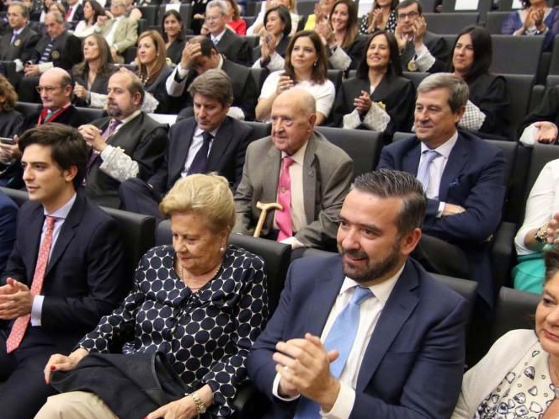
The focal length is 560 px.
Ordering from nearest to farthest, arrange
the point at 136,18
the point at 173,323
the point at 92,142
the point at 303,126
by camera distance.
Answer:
the point at 173,323, the point at 303,126, the point at 92,142, the point at 136,18

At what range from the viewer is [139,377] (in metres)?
1.27

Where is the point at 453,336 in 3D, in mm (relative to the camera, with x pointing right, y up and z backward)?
(349, -261, -1182)

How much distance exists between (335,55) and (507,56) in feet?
3.90

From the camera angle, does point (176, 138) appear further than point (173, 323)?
Yes

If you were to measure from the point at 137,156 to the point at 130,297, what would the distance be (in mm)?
1287

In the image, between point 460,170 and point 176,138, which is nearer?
point 460,170

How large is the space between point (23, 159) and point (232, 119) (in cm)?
105

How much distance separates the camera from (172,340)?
139cm

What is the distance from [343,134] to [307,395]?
1603 millimetres

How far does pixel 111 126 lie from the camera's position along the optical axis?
109 inches

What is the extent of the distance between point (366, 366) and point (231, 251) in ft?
1.60

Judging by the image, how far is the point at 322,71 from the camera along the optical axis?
296 cm

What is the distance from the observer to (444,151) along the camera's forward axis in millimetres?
2149

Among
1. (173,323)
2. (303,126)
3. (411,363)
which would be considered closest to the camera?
(411,363)

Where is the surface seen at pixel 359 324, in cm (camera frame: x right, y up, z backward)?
(17, -25, -125)

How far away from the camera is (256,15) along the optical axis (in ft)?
21.5

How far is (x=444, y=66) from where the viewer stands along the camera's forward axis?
3640mm

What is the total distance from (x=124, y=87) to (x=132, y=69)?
1359mm

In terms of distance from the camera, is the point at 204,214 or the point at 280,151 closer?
the point at 204,214

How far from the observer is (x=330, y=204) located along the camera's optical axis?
6.77 ft

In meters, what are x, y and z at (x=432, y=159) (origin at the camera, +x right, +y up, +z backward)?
(0.55, 0.18, -2.17)

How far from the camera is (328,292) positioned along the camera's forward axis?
1.30 m
